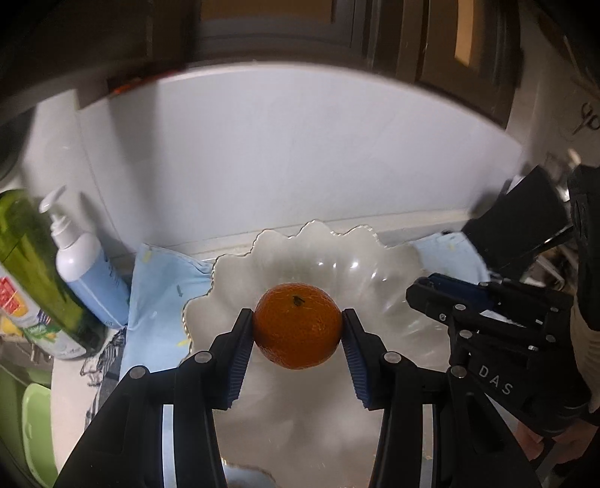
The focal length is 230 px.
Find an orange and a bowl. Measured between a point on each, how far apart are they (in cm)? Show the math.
Orange: at (296, 317), depth: about 9.8 cm
Bowl: at (300, 426), depth: about 16.8 cm
Offset across the image: about 12.8 cm
Depth offset = 16.8 - 9.8 = 7.0 cm
Distance = sqrt(offset across the image^2 + depth offset^2) = sqrt(12.8^2 + 7.0^2) = 14.6 cm
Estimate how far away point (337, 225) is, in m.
0.307
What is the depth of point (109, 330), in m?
0.210
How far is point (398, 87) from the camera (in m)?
0.187
